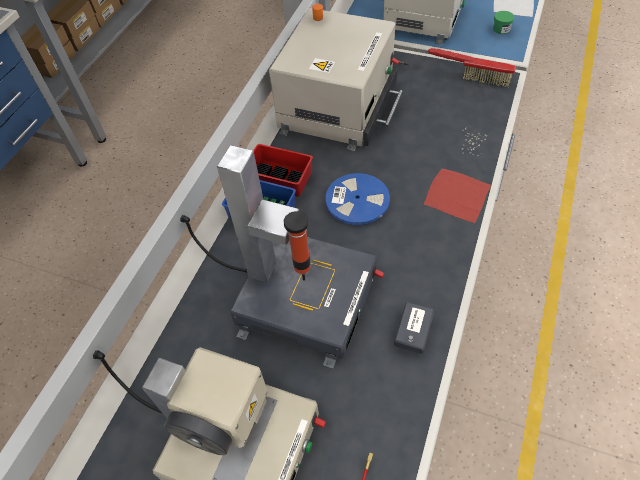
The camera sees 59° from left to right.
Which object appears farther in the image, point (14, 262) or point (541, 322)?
point (14, 262)

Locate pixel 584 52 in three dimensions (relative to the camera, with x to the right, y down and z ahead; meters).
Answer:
(1.521, -1.078, 3.249)

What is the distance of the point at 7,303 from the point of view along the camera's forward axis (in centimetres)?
245.2

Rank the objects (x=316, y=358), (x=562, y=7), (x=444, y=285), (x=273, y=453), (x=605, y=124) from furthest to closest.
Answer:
1. (x=562, y=7)
2. (x=605, y=124)
3. (x=444, y=285)
4. (x=316, y=358)
5. (x=273, y=453)

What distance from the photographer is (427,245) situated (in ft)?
4.837

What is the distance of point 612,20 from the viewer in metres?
3.413

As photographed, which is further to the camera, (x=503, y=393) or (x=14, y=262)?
(x=14, y=262)

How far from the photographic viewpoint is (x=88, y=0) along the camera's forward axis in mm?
3163

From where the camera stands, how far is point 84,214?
2726 millimetres

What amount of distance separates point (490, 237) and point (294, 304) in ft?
4.863

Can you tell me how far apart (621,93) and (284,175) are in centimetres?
230.2

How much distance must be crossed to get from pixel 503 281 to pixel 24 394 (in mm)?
1983

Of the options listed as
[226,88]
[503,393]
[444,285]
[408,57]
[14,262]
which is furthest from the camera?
[226,88]

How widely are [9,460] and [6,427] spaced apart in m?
1.301

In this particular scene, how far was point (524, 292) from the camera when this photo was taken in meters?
2.353

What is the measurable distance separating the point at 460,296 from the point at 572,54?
247.8cm

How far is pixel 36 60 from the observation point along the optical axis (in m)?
2.968

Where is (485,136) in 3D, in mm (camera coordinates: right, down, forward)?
(497, -311, 1696)

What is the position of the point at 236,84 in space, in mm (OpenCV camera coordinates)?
(-479, -892, 3241)

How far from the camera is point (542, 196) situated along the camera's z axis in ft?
8.684

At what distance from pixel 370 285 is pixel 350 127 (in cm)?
51.2

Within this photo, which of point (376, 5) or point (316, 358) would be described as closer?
point (316, 358)

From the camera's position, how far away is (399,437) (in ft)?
3.907
